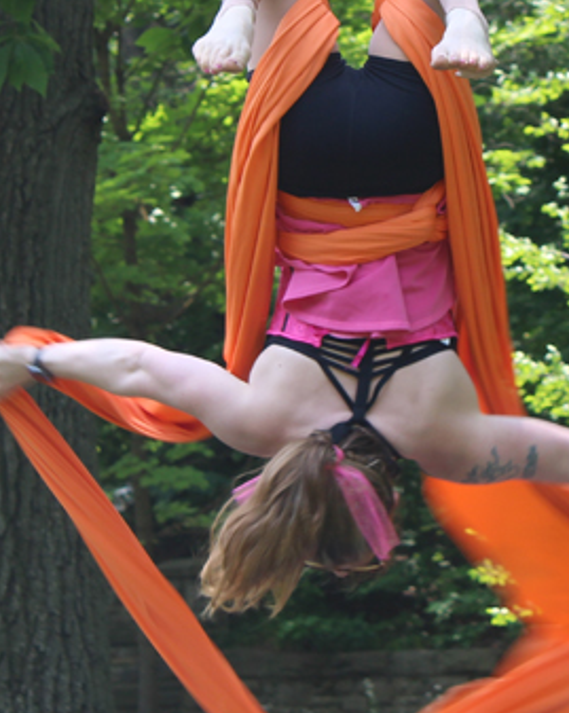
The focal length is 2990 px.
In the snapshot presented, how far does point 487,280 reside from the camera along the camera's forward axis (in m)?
6.23

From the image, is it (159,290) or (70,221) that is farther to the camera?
(159,290)

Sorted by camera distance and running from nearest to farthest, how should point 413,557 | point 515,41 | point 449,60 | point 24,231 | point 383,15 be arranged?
1. point 449,60
2. point 383,15
3. point 24,231
4. point 515,41
5. point 413,557

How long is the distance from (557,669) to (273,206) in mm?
1097

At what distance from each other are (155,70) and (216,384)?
21529 millimetres

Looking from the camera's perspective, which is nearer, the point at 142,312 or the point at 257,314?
the point at 257,314

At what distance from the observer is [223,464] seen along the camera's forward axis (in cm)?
3534

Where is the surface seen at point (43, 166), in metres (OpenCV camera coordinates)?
(-0.82, -0.65, 10.15)

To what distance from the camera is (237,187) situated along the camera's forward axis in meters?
6.01

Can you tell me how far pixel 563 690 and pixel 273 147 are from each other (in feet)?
4.05

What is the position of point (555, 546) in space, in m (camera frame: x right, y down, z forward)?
(0.61, 0.43, 6.69)

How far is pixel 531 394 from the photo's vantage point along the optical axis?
65.8 feet

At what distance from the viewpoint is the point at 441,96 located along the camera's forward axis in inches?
229

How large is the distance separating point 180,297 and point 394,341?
23.9 meters

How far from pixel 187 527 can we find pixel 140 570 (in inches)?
1084

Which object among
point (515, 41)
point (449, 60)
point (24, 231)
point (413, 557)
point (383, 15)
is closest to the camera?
point (449, 60)

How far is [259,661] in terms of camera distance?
111 feet

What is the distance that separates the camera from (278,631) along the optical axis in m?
33.5

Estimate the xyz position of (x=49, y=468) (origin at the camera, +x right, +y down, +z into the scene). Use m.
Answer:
(-0.55, 0.26, 7.04)

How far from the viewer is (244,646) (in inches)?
1345

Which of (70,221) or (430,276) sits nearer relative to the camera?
(430,276)

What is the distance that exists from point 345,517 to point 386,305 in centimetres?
46

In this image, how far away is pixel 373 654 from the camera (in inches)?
1300
